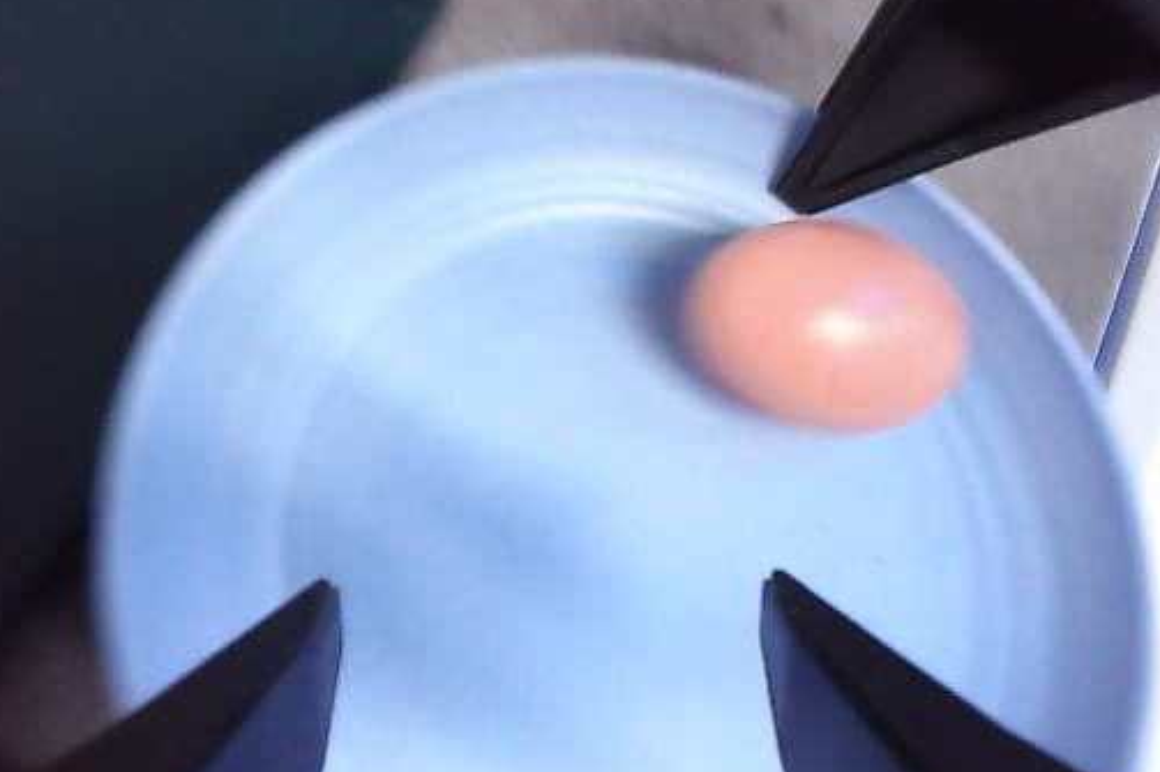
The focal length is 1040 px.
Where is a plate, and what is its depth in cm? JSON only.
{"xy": [411, 388], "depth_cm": 23.7}
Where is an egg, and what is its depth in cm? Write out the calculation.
Location: (826, 323)
Opposite edges: (688, 289), (964, 358)
Size in pixels = √((964 − 688)² + (358 − 289)²) = 284 px
True size ≈ 5.7 cm
Distance from the camera = focal length × true size ÷ size in pixels = 1040 × 5.7 ÷ 284 = 20.9 cm
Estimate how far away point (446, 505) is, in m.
0.228
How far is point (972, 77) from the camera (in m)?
0.199
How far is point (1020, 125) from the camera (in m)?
0.199
